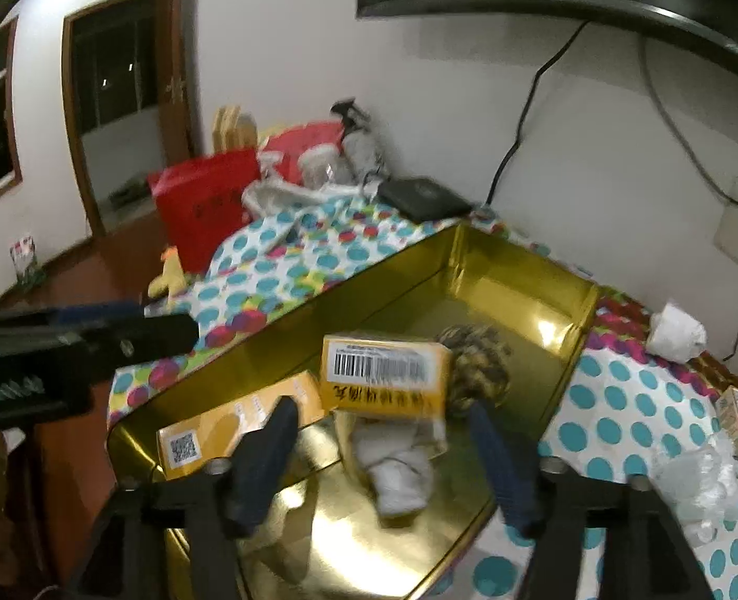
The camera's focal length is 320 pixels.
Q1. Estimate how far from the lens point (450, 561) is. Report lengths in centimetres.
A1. 8.5 cm

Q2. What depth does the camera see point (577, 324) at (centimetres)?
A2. 24.7 cm

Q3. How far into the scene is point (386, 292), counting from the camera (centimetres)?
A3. 26.3 cm

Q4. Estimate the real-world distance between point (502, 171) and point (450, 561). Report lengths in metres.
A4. 0.440 m

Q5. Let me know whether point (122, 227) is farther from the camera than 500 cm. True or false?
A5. False

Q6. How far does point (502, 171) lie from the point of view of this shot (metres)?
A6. 0.394 m

